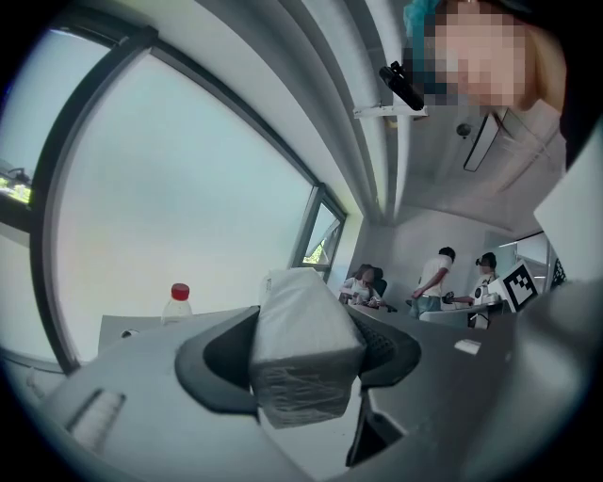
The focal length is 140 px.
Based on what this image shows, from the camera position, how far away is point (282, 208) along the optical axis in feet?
3.725

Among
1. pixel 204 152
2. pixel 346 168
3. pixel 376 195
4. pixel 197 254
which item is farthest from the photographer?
pixel 376 195

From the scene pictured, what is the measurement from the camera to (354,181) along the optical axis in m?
1.402

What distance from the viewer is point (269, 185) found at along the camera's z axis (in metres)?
0.976

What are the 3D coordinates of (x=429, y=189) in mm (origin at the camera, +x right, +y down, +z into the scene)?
(2673, -1044, 2278)

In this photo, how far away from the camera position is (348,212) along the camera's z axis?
200.9 cm

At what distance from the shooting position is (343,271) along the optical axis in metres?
1.990

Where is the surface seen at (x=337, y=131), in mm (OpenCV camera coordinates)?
(275, -810, 893)

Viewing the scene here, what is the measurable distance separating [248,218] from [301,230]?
0.603 metres

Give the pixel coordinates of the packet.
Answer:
(301, 343)

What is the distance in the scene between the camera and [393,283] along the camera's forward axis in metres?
2.317

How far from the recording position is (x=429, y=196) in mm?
2268

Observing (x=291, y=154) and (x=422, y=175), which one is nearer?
(x=291, y=154)

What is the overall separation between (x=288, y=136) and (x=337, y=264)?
68.49 inches

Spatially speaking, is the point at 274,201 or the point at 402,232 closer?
the point at 274,201

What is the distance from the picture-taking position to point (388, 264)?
2.435m

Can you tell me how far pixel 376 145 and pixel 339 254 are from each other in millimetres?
1514

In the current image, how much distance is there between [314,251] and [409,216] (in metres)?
2.038
